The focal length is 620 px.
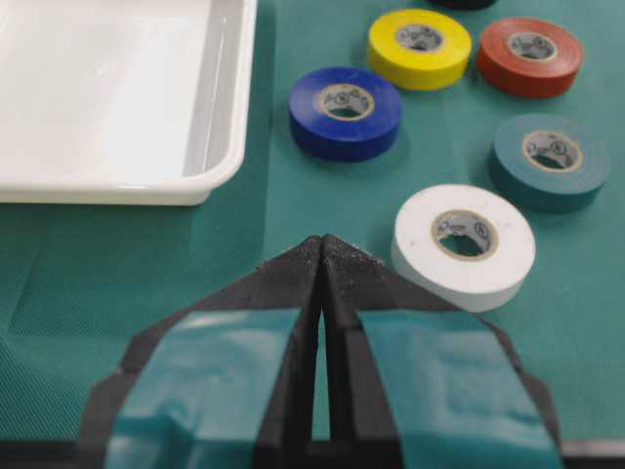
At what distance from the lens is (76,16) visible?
1.479 feet

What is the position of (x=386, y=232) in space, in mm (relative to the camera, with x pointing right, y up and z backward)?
(45, -1, -328)

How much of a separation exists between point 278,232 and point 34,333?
12.6 centimetres

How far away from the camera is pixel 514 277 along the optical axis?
0.938 feet

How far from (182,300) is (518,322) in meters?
0.159

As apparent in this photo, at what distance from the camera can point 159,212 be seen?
331 millimetres

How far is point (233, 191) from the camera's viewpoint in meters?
0.344

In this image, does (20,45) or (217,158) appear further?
(20,45)

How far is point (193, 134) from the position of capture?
371 mm

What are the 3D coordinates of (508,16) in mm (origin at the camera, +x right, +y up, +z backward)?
(159, 165, -477)

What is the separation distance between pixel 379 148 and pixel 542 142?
0.313ft

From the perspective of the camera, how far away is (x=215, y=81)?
407 mm

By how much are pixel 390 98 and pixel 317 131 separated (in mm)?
56

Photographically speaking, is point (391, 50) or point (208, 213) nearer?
point (208, 213)

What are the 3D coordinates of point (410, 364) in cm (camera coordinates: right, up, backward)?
(1.4, -1.7, -8.0)

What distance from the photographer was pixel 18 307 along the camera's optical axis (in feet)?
0.949

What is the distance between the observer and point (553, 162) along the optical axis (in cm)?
36.9

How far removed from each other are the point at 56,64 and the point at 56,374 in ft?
0.765

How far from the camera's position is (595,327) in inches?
11.53

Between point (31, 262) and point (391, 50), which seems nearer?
point (31, 262)

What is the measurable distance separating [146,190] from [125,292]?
50 mm
